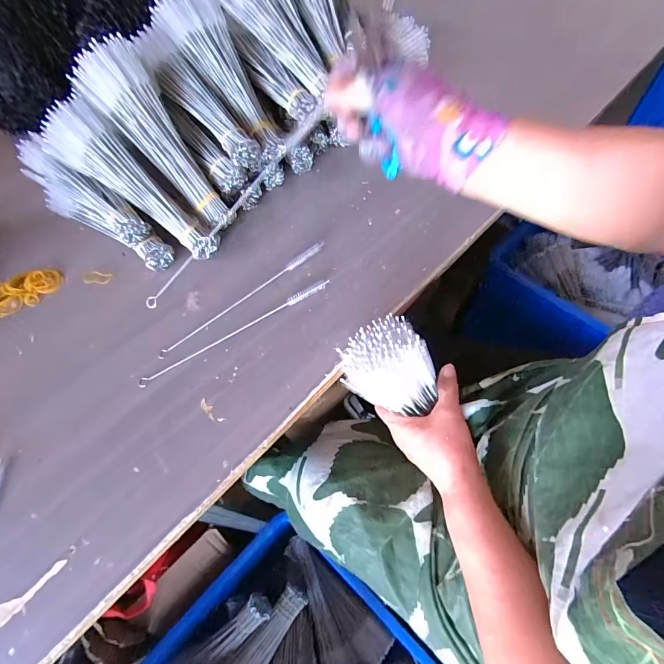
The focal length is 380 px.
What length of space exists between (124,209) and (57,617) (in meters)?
0.412

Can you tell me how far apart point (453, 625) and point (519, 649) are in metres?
0.117

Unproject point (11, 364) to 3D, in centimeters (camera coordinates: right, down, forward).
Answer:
(-35.7, 3.7, 42.0)

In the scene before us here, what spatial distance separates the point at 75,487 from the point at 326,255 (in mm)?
357

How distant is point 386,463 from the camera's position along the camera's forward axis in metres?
0.448

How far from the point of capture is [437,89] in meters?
0.271

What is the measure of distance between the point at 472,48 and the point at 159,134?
819mm

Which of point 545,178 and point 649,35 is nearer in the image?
point 545,178

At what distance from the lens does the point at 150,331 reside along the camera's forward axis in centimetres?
42.8

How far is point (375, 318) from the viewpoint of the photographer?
16.75 inches

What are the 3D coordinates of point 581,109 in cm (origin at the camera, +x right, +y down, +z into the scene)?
(62.6, -55.9, 94.8)

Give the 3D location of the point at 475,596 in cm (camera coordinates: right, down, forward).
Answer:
(10.5, 19.3, 27.4)

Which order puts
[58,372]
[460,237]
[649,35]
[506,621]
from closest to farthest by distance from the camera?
[506,621], [58,372], [460,237], [649,35]

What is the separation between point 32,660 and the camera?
0.922 ft

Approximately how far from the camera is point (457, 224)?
0.485 metres

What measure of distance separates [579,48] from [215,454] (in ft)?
3.805

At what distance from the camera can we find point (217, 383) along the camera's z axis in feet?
1.290

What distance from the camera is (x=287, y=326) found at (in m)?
0.425

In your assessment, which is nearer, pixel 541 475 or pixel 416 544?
pixel 541 475

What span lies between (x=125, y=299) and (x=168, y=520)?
0.263m

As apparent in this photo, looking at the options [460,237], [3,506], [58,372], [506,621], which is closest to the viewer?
[506,621]

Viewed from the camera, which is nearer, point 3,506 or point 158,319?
point 3,506

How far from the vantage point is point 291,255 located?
48.2cm
